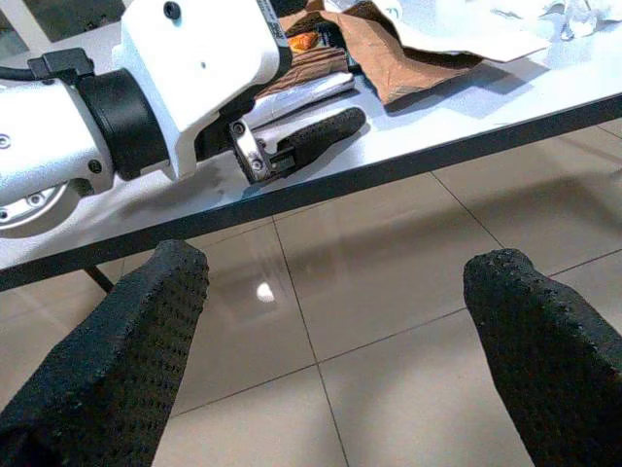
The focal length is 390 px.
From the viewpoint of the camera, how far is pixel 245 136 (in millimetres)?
204

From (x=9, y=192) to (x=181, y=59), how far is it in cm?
8.7

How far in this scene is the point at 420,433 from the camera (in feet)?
2.445

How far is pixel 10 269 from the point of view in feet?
0.779

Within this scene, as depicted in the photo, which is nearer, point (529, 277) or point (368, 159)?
point (529, 277)

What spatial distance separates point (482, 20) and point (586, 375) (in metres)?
0.325

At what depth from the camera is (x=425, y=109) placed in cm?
25.6

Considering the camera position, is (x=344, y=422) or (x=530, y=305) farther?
(x=344, y=422)

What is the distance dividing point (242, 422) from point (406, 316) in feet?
1.412

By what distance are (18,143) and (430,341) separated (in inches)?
33.25

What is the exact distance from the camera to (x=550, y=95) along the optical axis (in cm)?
23.3

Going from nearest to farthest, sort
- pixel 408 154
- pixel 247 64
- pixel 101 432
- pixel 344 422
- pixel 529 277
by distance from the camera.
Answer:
pixel 101 432, pixel 529 277, pixel 247 64, pixel 408 154, pixel 344 422

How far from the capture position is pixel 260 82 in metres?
0.152

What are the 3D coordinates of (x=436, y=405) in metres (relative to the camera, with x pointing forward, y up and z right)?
(0.771, -0.345, 0.250)

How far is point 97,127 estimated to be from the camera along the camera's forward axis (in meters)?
0.173

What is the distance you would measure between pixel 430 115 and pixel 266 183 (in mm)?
113

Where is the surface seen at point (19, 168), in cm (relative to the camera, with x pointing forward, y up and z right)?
(15.5, 2.4, -11.5)

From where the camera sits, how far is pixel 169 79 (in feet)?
0.529

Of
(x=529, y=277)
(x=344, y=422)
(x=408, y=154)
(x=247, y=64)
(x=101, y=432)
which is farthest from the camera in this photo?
(x=344, y=422)

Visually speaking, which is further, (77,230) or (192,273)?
(77,230)

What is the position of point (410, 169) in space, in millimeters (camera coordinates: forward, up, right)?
(240, 37, 61)

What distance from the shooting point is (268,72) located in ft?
0.486

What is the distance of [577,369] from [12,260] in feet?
0.941
